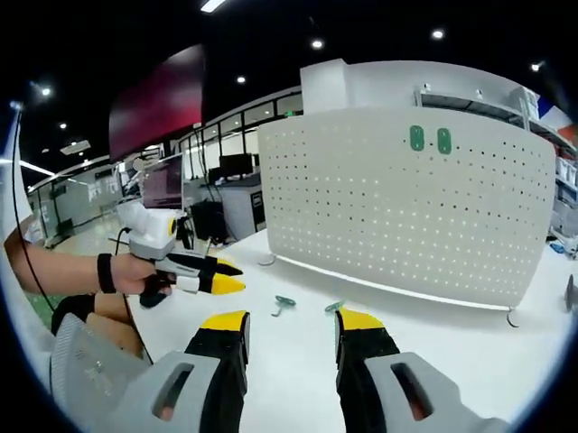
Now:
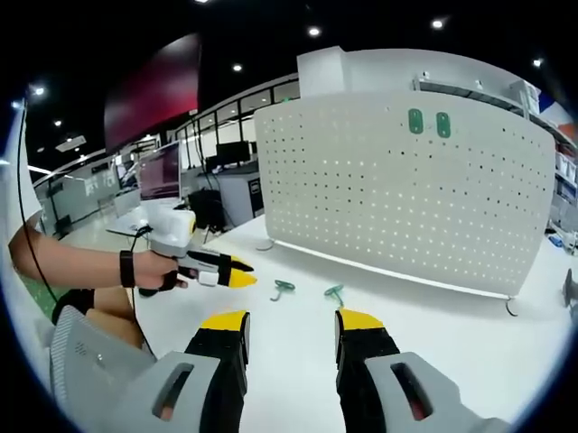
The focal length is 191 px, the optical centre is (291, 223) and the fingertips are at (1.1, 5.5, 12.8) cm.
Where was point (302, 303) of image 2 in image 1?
[303, 319]
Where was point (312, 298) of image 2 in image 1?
[313, 314]
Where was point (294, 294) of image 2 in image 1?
[295, 310]
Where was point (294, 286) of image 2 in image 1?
[295, 302]
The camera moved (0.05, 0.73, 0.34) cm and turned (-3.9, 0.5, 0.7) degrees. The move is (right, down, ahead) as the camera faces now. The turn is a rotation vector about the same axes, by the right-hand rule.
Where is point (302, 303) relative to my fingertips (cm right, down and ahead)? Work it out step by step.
In image 1: (303, 319)
Lens distortion: small
With the camera's turn undone = (303, 319) rotated by (3.9, -0.5, -0.7) degrees = (302, 303)
Shift in x = 302 − 302 = 0 px, too small to triangulate
Depth by eye ≈ 33.1 cm
Right of the camera ≈ 2.1 cm
Down from the camera ≈ 14.9 cm
Offset = (right, down, depth) − fingertips = (2.1, 14.9, 33.1) − (1.1, 5.5, 12.8) = (1.0, 9.4, 20.3) cm
Between the fingers? no
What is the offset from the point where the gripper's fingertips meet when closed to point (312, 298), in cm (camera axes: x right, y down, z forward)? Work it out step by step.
In image 1: (313, 314)
Lens distortion: small
With the camera's turn undone = (313, 314) rotated by (3.9, -0.5, -0.7) degrees = (312, 298)
Shift in x = 312 − 312 = 0 px, too small to triangulate
Depth by eye ≈ 34.1 cm
Right of the camera ≈ 3.8 cm
Down from the camera ≈ 14.2 cm
Offset = (right, down, depth) − fingertips = (3.8, 14.2, 34.1) − (1.1, 5.5, 12.8) = (2.7, 8.7, 21.3) cm
Between the fingers? no
